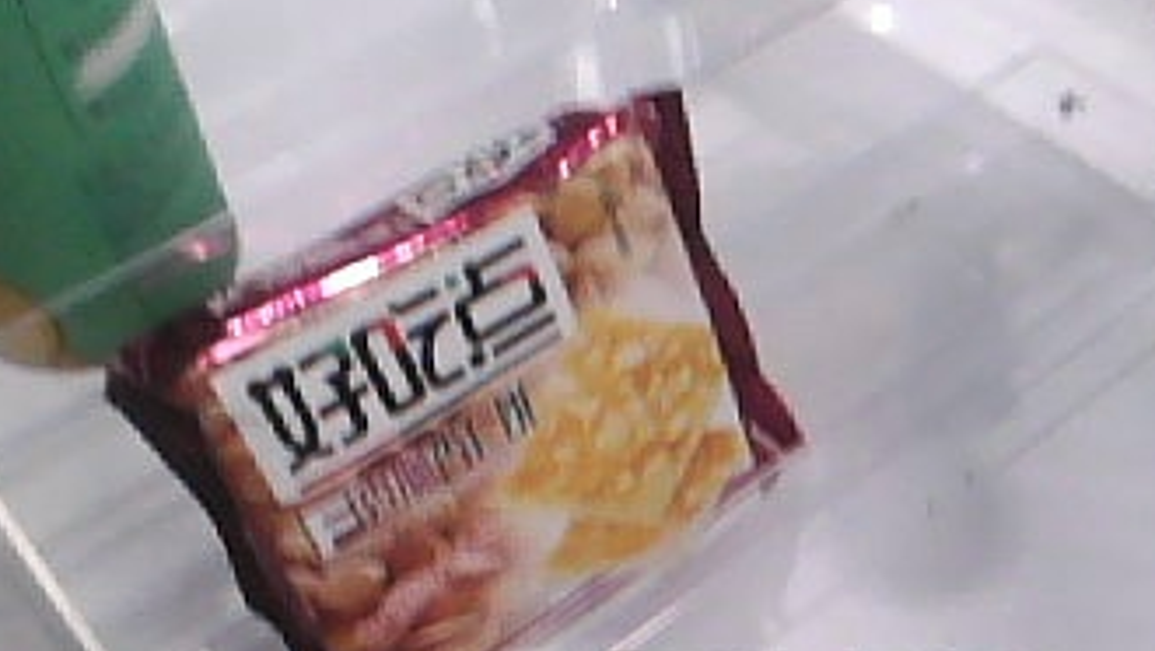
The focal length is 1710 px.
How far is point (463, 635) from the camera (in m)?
0.41
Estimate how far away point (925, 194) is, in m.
0.56
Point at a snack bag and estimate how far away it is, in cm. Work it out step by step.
Pixel: (460, 414)
Edge pixels: (231, 557), (713, 266)
Apparent size = sqrt((713 - 231)**2 + (557 - 266)**2) = 563 px
Physical size ~ 13.4 cm
Depth = focal length * physical size / apparent size = 1710 * 13.4 / 563 = 40.7 cm
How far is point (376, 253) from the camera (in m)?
0.37
